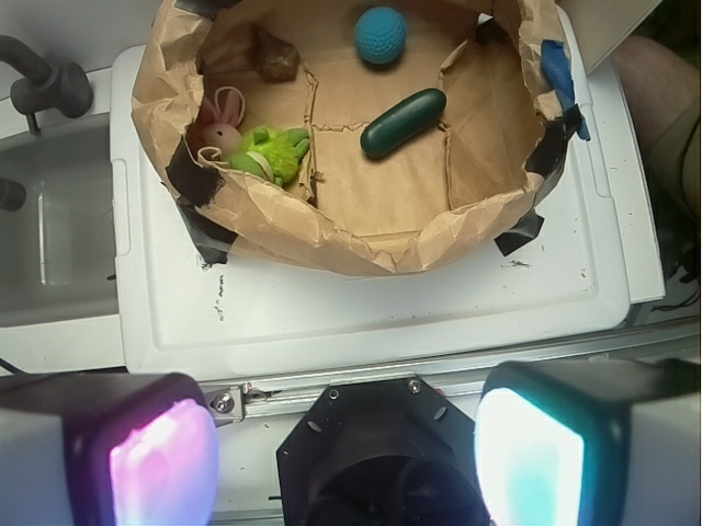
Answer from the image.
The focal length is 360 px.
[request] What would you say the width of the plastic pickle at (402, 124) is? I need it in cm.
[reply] 2.8 centimetres
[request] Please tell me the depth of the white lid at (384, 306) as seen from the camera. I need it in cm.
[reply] 27.7 centimetres
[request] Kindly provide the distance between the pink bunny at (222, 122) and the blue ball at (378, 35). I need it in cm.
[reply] 13.8 centimetres
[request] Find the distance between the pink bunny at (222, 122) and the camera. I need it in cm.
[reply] 28.1 centimetres
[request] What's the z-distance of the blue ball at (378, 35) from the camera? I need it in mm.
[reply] 268 millimetres
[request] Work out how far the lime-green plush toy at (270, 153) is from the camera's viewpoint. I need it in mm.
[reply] 255 millimetres
